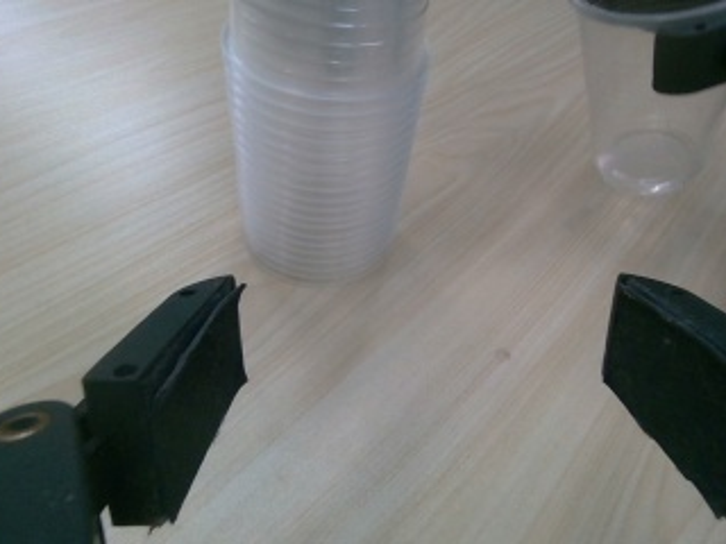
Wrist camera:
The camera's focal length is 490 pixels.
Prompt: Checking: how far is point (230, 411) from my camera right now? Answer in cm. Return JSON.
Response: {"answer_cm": 17.8}

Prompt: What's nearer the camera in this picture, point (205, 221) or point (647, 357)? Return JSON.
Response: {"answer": "point (647, 357)"}

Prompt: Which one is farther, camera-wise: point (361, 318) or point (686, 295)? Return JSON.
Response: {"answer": "point (361, 318)"}

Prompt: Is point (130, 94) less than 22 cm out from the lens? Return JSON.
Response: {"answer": false}

